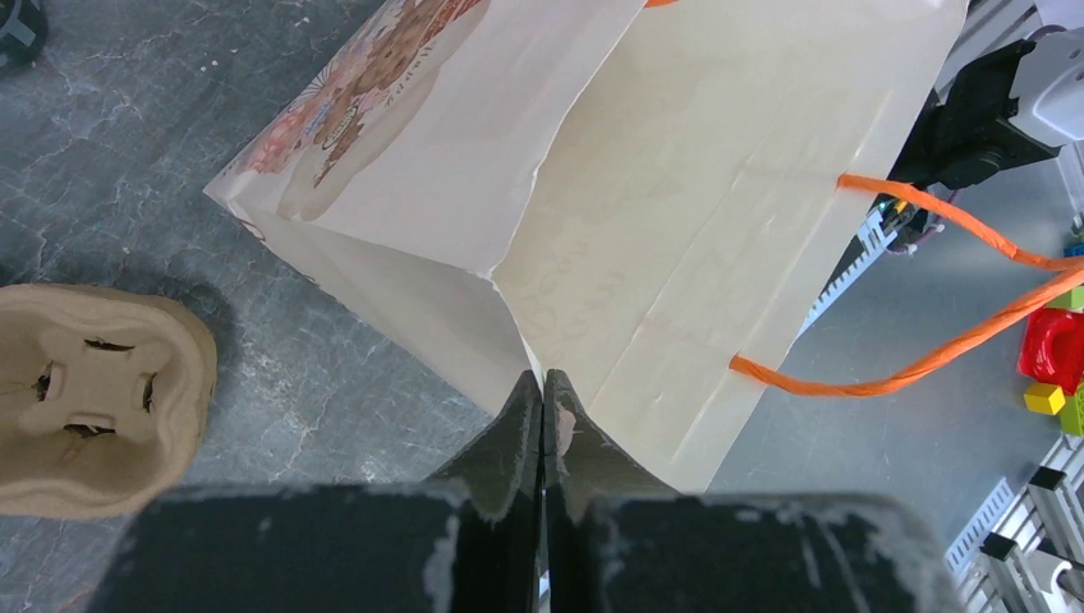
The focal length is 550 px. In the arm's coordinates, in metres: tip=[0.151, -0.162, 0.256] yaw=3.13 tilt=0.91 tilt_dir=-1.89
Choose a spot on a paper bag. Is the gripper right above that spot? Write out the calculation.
Paper bag: pixel (641, 192)
Where the gripper would land: (416, 324)
Error right in the image: about 0.083 m
Error up in the image: about 0.070 m
Image right, in the arm's axes = (cos(yaw), sin(yaw)) = (cos(3.13), sin(3.13)) = (-1.000, 0.012)
Image up, in the arm's axes = (-sin(yaw), cos(yaw)) = (-0.012, -1.000)
Move = error right * image right + error up * image up = 0.083 * (-1.000, 0.012) + 0.070 * (-0.012, -1.000) = (-0.084, -0.069) m
Goal = tip + move = (0.151, -0.162) + (-0.084, -0.069) = (0.067, -0.231) m
Distance to move = sqrt((-0.084)^2 + (-0.069)^2) = 0.109 m
Lined up (within 0.02 m)? 0.109 >= 0.02, so no
